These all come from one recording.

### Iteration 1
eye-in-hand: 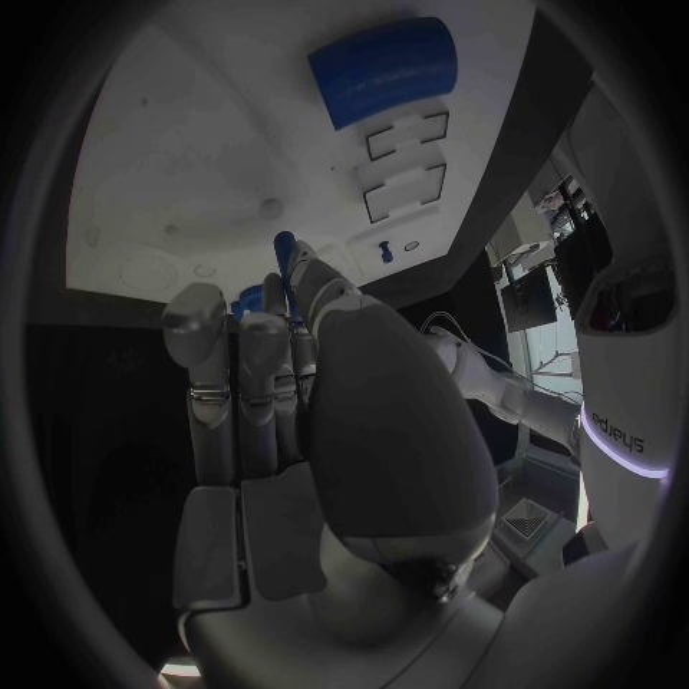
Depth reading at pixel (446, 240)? around 26.4 cm
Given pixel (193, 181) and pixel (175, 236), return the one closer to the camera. pixel (193, 181)
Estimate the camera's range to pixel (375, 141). around 9.2 cm
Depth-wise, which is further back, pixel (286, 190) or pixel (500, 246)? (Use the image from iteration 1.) pixel (500, 246)

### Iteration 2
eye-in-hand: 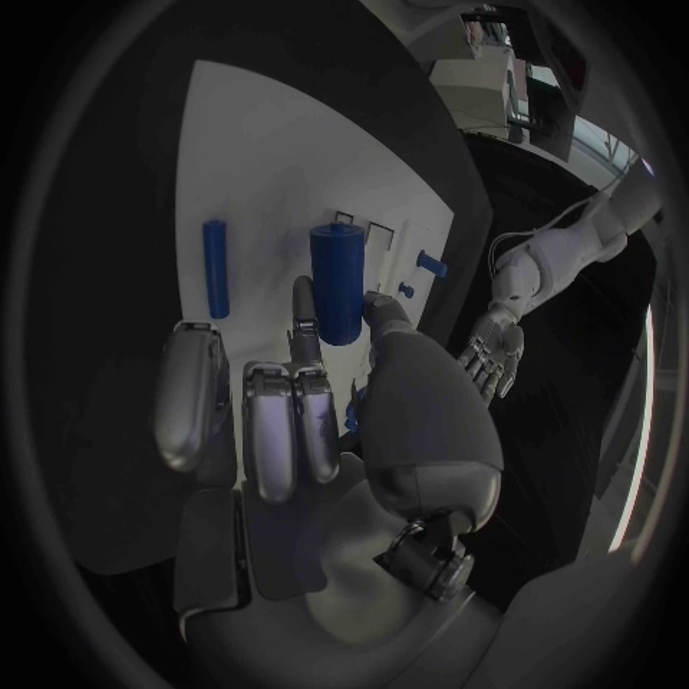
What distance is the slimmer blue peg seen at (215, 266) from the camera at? around 9.8 cm
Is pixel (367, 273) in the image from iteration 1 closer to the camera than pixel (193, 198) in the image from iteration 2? no
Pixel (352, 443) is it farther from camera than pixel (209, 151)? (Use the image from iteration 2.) yes
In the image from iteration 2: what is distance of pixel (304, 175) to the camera around 12.0 cm
